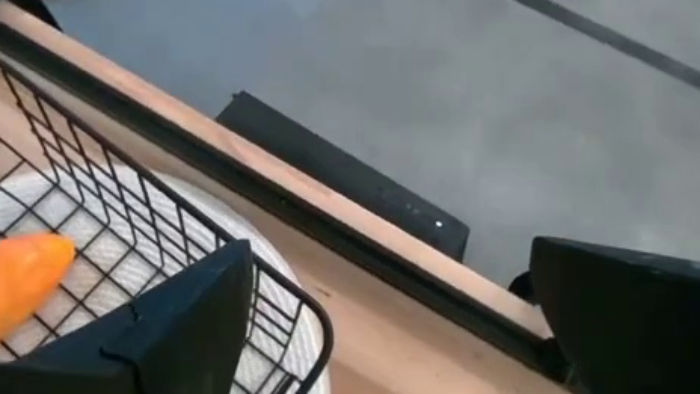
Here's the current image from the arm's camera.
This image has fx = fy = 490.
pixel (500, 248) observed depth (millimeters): 1349
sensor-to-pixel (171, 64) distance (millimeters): 1489
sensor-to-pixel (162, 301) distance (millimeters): 75
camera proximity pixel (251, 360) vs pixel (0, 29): pixel (251, 360)
